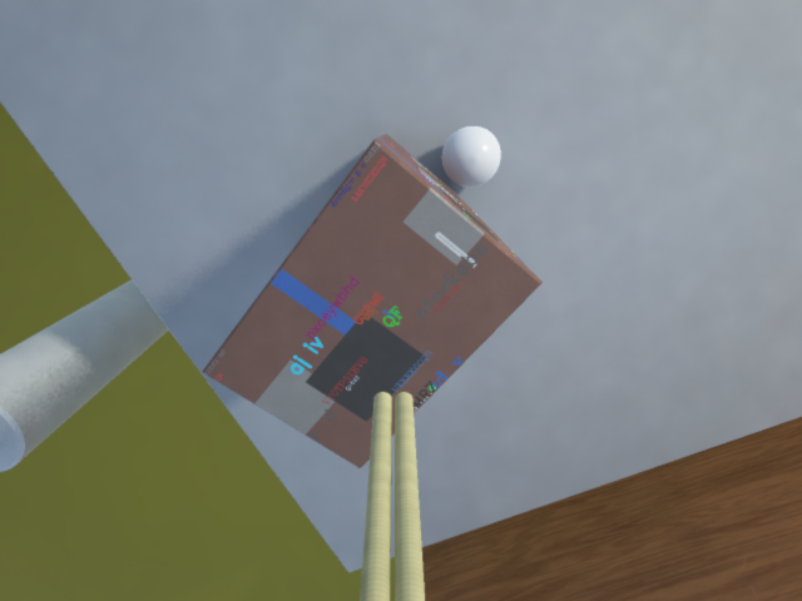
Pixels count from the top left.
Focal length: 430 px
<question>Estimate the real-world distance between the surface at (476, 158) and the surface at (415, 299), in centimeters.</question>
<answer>17.3</answer>
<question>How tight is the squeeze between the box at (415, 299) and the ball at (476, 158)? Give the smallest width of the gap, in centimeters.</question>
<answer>0.5</answer>
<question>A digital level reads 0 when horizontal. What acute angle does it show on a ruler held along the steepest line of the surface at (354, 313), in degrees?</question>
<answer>0</answer>
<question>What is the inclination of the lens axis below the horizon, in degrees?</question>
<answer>68</answer>
